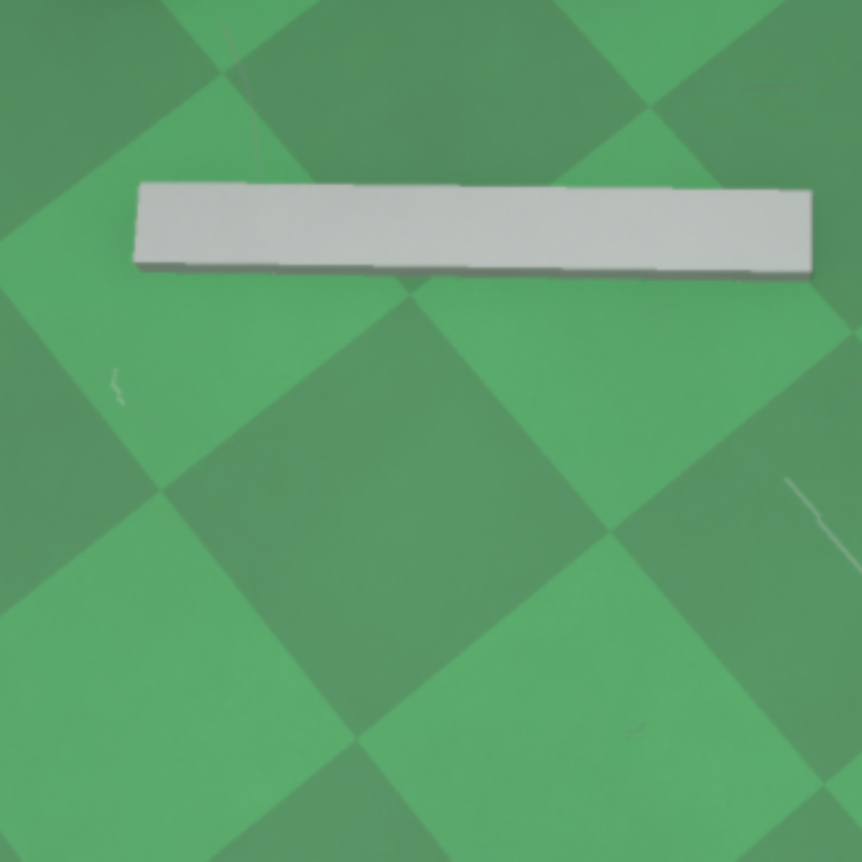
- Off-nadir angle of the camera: 15 deg
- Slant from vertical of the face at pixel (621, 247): 90 deg
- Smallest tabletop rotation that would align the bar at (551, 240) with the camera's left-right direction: 2 deg
